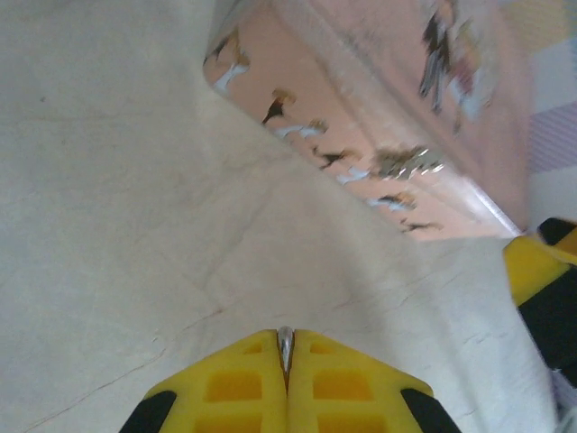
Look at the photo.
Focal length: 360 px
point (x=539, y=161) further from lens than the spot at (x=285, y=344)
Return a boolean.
True
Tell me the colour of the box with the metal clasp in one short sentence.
The box is pink.
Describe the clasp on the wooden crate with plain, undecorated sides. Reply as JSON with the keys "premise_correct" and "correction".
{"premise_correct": false, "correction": "The container with the clasp is not a plain wooden crate; it is a shiny box with small figures printed on its side, and its clasp is metallic."}
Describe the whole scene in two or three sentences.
A pink box decorated with printed figures and fitted with a metal clasp sits on a pale, creased surface. Yellow and black gripper fingers are visible at the bottom of the view, and another yellow and black object shows at the right edge. Part of a patterned area with yellow and purple patches is visible in the upper right.
